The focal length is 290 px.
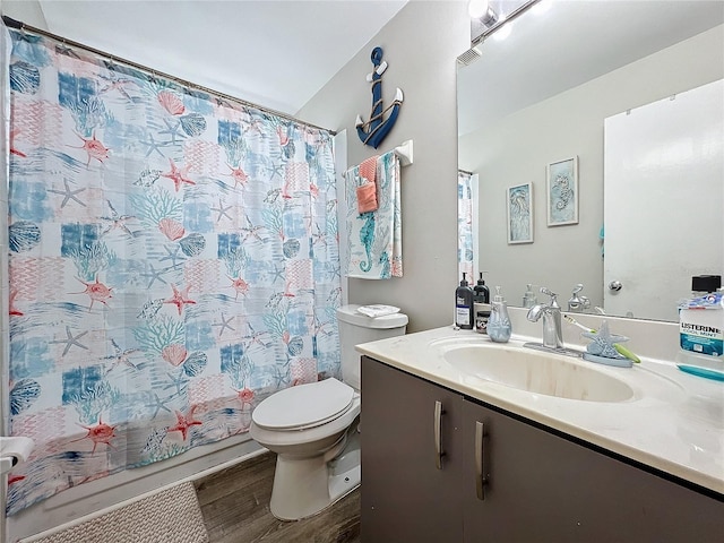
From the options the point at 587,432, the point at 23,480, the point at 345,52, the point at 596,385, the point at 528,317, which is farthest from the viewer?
the point at 345,52

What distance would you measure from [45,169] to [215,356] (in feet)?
3.42

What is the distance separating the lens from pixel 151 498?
1368 mm

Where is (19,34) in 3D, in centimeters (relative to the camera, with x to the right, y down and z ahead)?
(-129, -89, 110)

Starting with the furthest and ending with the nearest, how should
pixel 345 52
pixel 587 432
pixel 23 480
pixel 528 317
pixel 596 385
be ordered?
pixel 345 52 → pixel 23 480 → pixel 528 317 → pixel 596 385 → pixel 587 432

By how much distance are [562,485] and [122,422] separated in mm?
1644

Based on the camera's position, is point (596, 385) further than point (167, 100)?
No

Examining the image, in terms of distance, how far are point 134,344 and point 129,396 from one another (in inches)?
9.2

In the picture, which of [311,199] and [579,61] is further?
[311,199]

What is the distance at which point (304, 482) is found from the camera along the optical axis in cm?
128

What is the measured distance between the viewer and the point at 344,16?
1.50m

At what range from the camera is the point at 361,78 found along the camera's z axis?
5.74ft

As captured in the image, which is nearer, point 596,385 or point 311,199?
point 596,385

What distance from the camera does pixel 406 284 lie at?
4.91ft

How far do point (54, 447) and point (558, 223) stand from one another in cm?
211

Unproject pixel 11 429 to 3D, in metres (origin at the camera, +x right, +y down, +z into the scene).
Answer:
(-1.32, 0.60, 1.11)

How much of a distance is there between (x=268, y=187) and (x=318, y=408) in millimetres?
1211

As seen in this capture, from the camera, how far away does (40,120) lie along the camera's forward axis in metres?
1.15

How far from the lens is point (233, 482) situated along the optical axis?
147 cm

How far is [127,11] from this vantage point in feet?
4.80

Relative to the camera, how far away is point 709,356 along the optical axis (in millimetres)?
657

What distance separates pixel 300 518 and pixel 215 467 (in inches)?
24.1

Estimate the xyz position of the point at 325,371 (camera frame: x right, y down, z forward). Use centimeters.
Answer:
(-23, 64, 186)
